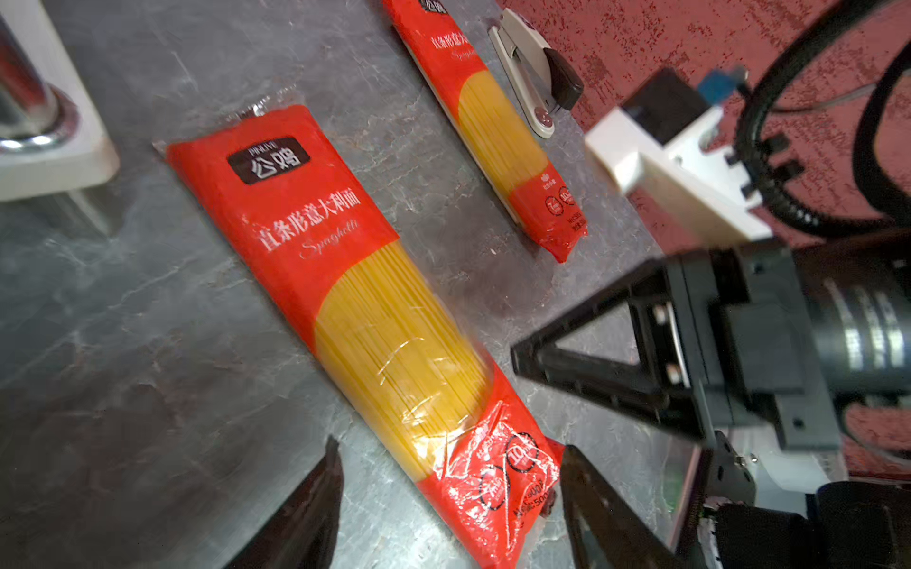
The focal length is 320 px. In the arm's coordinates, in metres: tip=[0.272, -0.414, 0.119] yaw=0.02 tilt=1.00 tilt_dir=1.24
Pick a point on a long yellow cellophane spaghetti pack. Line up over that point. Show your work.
Long yellow cellophane spaghetti pack: at (273, 184)
Going straight down, the gripper lands at: (355, 458)
Offset right in the image ≈ -0.071 m
Offset up in the image ≈ 0.133 m
Image right, in the arm's axes = (cos(yaw), sin(yaw)) = (cos(0.02), sin(0.02)) = (1.000, 0.020)
Image up, in the arm's axes = (-sin(yaw), cos(yaw)) = (-0.020, 1.000)
Move = offset right × image right + offset up × image up = -0.071 × (1.000, 0.020) + 0.133 × (-0.020, 1.000) = (-0.074, 0.132) m
Goal = tip + move = (0.272, -0.414) + (-0.074, 0.132) = (0.198, -0.282) m
Length of the move = √((-0.074)² + 0.132²) = 0.151 m
Lined up already (within 0.02 m)? 0.151 ≥ 0.02, so no
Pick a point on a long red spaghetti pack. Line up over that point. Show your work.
Long red spaghetti pack: at (501, 143)
Going straight down, the gripper lands at: (355, 458)
Offset right in the image ≈ 0.095 m
Offset up in the image ≈ 0.243 m
Image right, in the arm's axes = (cos(yaw), sin(yaw)) = (cos(0.02), sin(0.02)) = (1.000, 0.020)
Image up, in the arm's axes = (-sin(yaw), cos(yaw)) = (-0.020, 1.000)
Move = offset right × image right + offset up × image up = 0.095 × (1.000, 0.020) + 0.243 × (-0.020, 1.000) = (0.090, 0.245) m
Goal = tip + move = (0.272, -0.414) + (0.090, 0.245) = (0.362, -0.169) m
Length of the move = √(0.090² + 0.245²) = 0.261 m
Lined up already (within 0.02 m)? 0.261 ≥ 0.02, so no
